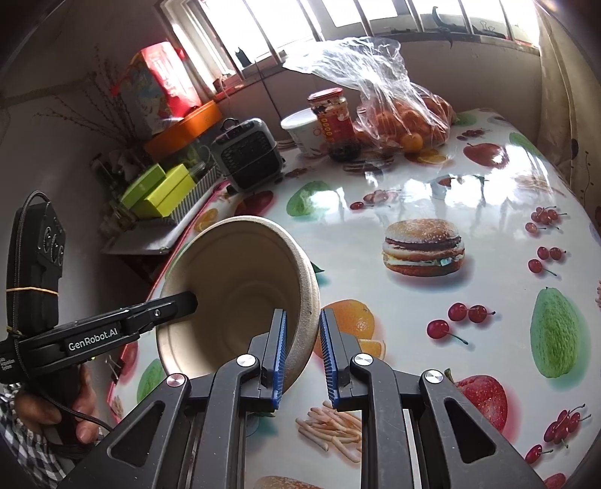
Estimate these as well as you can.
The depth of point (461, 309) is 168 mm.
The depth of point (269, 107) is 618 mm.
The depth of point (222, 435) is 43 mm.
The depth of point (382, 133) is 354 mm.
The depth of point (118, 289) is 894 mm.
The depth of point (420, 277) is 206 mm.
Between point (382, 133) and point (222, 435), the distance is 440 mm.
